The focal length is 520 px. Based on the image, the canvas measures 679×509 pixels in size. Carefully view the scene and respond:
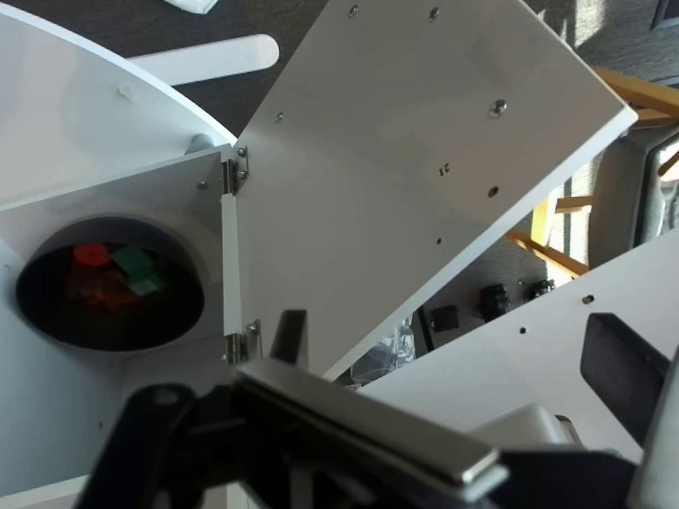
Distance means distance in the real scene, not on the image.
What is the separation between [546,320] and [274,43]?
118.4cm

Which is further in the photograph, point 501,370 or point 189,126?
point 189,126

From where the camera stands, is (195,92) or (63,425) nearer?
(63,425)

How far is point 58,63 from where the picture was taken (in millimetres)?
480

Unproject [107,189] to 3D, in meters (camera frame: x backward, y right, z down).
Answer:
(-0.501, -0.221, -0.062)

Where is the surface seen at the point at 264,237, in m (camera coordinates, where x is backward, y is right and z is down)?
(-0.374, -0.054, -0.012)

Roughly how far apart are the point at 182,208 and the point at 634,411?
0.473 meters

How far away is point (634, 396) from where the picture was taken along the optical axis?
0.126 m

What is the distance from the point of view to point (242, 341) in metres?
0.343

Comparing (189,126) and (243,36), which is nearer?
(189,126)

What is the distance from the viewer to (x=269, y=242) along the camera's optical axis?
365mm

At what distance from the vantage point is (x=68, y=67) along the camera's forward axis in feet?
1.589

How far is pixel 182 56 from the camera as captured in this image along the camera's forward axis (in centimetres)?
123.9

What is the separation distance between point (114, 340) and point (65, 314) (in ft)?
0.184

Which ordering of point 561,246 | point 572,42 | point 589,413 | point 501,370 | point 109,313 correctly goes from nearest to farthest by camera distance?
point 589,413 < point 501,370 < point 109,313 < point 572,42 < point 561,246

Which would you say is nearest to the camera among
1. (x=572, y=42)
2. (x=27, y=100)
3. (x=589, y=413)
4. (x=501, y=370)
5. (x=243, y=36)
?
(x=589, y=413)

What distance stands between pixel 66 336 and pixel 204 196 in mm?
209

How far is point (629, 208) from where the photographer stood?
1157 millimetres

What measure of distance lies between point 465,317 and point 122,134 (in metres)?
1.916

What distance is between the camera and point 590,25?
1.414 meters

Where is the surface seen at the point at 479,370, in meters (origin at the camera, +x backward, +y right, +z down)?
(-0.231, 0.063, 0.052)

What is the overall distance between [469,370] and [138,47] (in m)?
1.244

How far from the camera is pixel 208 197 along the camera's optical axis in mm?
526
